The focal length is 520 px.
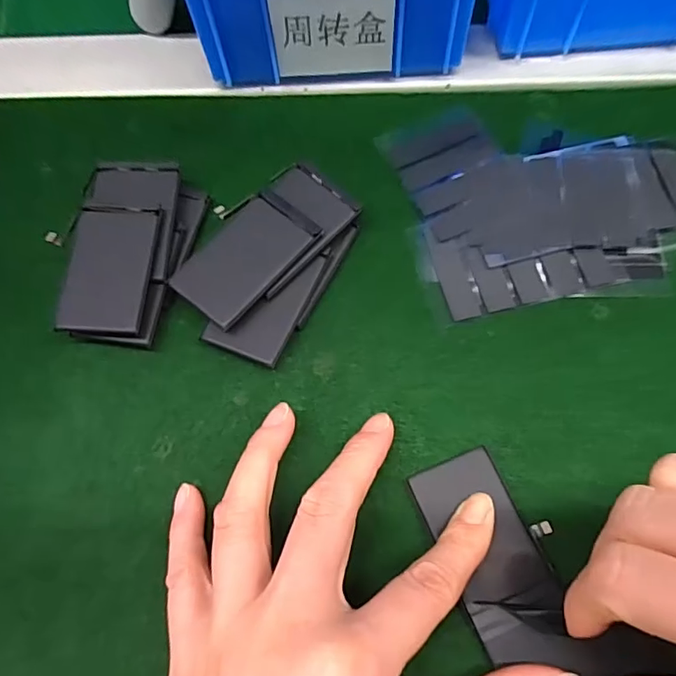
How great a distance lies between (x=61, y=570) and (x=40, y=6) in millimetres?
570

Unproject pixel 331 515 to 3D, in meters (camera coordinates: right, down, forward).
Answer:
(-0.002, 0.056, 0.155)

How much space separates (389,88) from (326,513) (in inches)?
8.46

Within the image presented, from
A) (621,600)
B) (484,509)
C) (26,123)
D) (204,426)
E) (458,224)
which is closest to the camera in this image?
(621,600)

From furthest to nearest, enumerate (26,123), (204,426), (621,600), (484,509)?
(26,123), (204,426), (484,509), (621,600)

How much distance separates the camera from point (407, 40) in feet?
0.84

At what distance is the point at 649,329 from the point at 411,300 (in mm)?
100

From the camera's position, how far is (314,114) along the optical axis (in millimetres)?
272

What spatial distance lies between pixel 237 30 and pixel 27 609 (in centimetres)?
24.5

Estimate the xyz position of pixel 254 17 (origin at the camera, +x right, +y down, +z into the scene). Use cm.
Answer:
(-3.4, -13.2, 24.2)

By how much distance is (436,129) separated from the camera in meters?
0.26

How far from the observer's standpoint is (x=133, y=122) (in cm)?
27.2

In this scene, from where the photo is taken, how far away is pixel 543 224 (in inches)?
9.18

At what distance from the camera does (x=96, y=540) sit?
0.605 feet

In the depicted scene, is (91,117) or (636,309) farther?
(91,117)

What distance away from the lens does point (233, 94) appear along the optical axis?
28.0 cm

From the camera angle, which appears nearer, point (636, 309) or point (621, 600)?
point (621, 600)

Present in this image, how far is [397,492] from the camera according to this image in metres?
0.19

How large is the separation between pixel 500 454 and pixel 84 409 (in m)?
0.17

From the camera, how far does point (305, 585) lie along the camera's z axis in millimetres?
143

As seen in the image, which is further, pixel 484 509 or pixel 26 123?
pixel 26 123

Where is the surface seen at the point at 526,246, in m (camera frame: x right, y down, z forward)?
(0.082, -0.038, 0.229)

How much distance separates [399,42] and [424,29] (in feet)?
0.04
